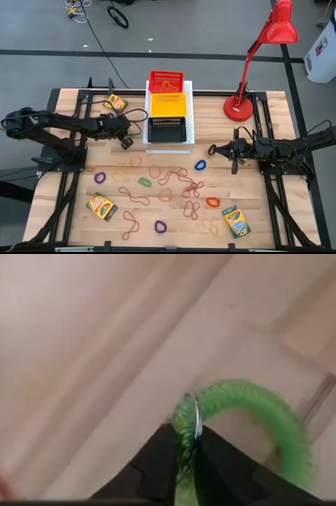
Distance of the spot at pixel (84, 380) from the lens? Tell me briefly.
About 5.3 inches.
Work out how far the spot at pixel (14, 355) is from the spot at pixel (147, 350). Tell me briefly.
roughly 2.5 inches
At what distance from the camera does the spot at pixel (306, 390) appear? Tell me briefly.
4.8 inches from the camera.
I'd like to know the distance between the spot at pixel (84, 380) and the spot at pixel (306, 390). Tell me briefly.
Roughly 3.6 inches.
Let me know the depth of the spot at pixel (9, 462). Tell me briefly.
Estimated at 5.2 inches.
Where along the depth axis is the spot at pixel (254, 313), counting from the camera? Tell me briefly.
5.2 inches, roughly.
The spot at pixel (14, 355) farther than the spot at pixel (276, 462) by? Tell me briefly.
Roughly 1.0 inches farther from the camera.
